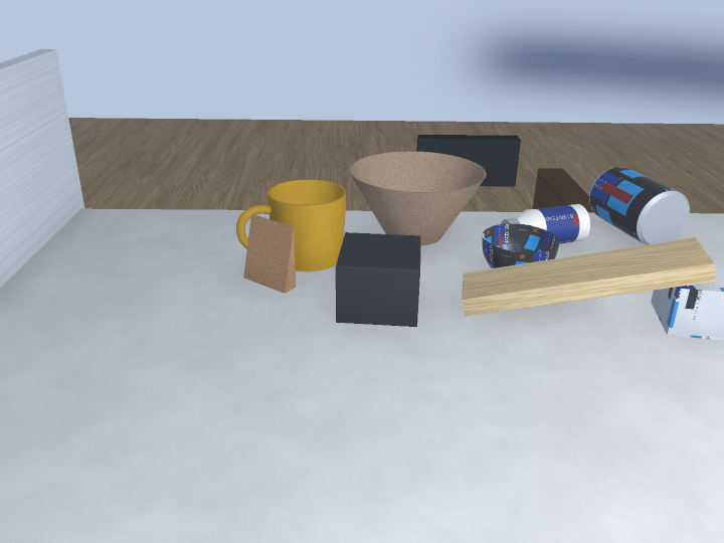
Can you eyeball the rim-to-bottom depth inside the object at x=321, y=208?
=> 7.6 centimetres
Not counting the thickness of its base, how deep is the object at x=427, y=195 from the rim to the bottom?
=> 7.7 centimetres
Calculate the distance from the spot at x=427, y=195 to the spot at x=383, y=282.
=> 16.0 centimetres
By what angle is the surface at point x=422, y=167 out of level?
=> 61°
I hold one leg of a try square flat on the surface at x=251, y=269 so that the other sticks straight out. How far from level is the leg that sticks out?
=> 15°
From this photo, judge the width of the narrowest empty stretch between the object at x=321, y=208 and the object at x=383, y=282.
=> 3.9 centimetres
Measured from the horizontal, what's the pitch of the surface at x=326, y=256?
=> 85°
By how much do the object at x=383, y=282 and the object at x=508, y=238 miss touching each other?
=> 8.0 centimetres
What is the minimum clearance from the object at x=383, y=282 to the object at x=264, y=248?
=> 5.2 centimetres
